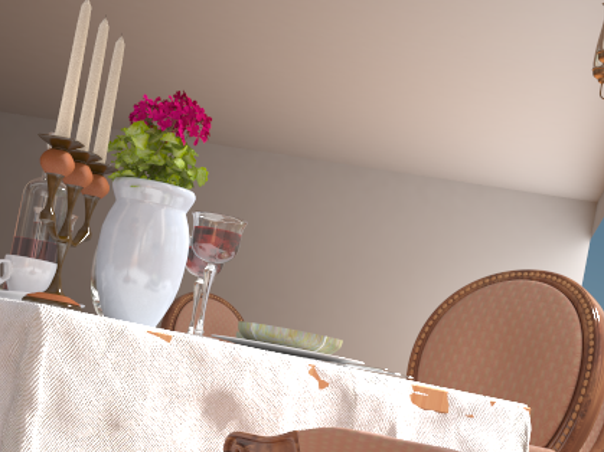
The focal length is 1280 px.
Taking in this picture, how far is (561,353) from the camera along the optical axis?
2.16m

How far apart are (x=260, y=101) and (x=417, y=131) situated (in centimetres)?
198

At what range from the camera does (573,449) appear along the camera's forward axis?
2.12 metres

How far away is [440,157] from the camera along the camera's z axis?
57.5 ft

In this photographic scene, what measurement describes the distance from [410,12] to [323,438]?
10.6 metres

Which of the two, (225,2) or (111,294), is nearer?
(111,294)

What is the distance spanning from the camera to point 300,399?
128 cm

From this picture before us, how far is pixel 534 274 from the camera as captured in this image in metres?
2.31

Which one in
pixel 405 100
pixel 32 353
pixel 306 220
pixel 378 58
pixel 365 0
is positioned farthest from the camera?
pixel 306 220

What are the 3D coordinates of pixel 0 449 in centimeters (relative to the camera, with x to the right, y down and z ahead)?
(-25, 18, 104)

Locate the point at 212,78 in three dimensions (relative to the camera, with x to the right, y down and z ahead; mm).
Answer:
(-1056, -1720, 15281)

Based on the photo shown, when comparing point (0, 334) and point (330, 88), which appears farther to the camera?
point (330, 88)

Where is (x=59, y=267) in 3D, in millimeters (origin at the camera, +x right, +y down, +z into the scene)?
(-259, 44, 1361)

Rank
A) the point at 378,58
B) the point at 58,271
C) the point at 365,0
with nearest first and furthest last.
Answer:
the point at 58,271 → the point at 365,0 → the point at 378,58

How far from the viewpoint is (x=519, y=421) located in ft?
5.20

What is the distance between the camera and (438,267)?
18.9 metres

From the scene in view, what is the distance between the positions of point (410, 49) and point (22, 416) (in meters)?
11.8

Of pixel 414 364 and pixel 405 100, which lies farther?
pixel 405 100

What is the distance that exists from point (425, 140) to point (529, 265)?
126 inches

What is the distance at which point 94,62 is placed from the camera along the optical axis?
1.38 metres

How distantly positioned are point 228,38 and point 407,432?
1216 centimetres

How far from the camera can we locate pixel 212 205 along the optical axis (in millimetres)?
19497

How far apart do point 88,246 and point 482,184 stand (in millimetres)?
6022
